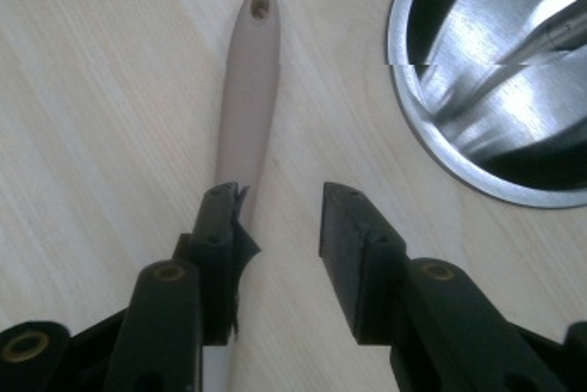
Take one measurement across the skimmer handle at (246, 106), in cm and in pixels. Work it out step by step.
Real size: about 2.3 cm
Endpoints: (221, 104), (272, 110)
Size in the image = sqrt((272 - 221)^2 + (110 - 104)^2) = 51 px
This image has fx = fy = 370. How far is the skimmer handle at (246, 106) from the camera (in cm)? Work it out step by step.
Depth = focal length * real size / size in the image = 370 * 2.3 / 51 = 16.7 cm
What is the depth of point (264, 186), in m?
0.174
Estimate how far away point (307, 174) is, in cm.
17.4
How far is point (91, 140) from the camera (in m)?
0.174
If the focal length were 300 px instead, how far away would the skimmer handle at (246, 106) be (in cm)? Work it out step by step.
Depth = focal length * real size / size in the image = 300 * 2.3 / 51 = 13.5 cm
